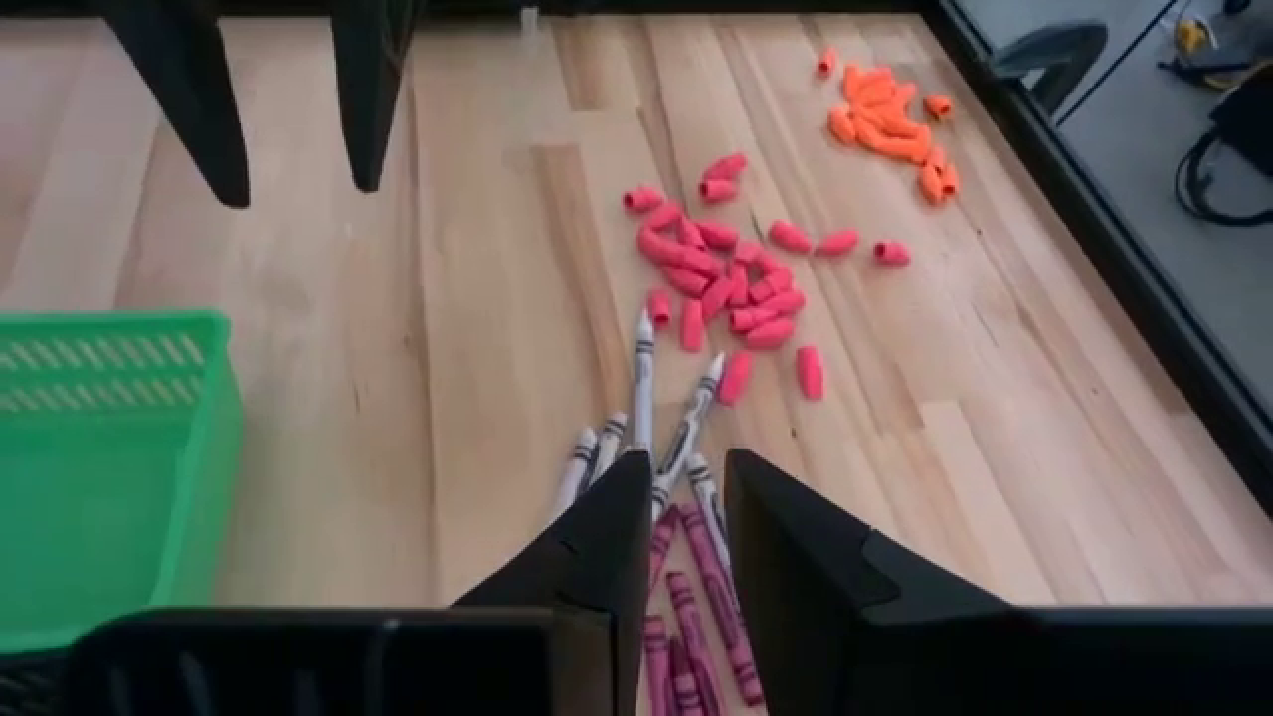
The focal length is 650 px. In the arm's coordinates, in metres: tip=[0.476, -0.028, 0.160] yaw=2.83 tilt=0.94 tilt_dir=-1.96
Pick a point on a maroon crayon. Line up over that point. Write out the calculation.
Maroon crayon: at (697, 526)
Spot straight below the gripper: (614, 646)
Gap right in the image: about 0.034 m
Gap up in the image: about 0.046 m
Image right, in the arm's axes = (cos(yaw), sin(yaw)) = (cos(2.83), sin(2.83)) = (-0.952, 0.307)
Image up, in the arm's axes = (-sin(yaw), cos(yaw)) = (-0.307, -0.952)
Move = gap right * image right + gap up * image up = 0.034 * (-0.952, 0.307) + 0.046 * (-0.307, -0.952) = (-0.046, -0.033) m
New position = tip + move = (0.476, -0.028) + (-0.046, -0.033) = (0.430, -0.061) m
Distance to move = sqrt((-0.046)^2 + (-0.033)^2) = 0.057 m
Already lined up (within 0.02 m)? 0.057 >= 0.02, so no
